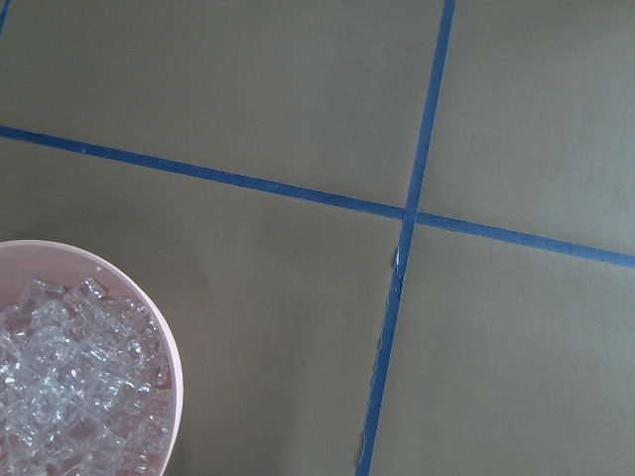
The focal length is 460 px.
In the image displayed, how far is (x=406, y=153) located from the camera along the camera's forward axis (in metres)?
0.404

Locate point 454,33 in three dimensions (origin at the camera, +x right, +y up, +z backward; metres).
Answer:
(0.126, 0.189, -0.426)

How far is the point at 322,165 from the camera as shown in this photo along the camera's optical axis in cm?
40.2

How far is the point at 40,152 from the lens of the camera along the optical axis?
0.402 meters

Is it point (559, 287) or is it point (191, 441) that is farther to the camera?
point (559, 287)

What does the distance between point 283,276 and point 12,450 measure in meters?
0.227

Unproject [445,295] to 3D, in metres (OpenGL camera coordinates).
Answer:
(0.106, -0.049, -0.383)

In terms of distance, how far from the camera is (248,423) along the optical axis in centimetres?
36.3

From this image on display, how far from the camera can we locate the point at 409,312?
1.246ft

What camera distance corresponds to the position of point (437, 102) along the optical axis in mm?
413

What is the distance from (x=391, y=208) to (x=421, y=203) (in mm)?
26

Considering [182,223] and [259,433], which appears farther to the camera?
[182,223]

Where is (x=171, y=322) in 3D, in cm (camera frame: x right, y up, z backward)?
(-12.1, -7.1, -37.6)

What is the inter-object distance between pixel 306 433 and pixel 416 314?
0.130 metres

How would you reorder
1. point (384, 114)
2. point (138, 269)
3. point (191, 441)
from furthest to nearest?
1. point (384, 114)
2. point (138, 269)
3. point (191, 441)

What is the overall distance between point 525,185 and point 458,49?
0.461 ft

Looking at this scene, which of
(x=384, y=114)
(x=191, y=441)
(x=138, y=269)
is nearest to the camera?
(x=191, y=441)

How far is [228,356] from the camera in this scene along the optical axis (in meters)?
0.372

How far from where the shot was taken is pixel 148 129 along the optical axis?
16.00 inches

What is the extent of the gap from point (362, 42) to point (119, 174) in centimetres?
24.9

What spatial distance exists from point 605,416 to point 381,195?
0.254m

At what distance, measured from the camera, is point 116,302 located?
1.097 feet
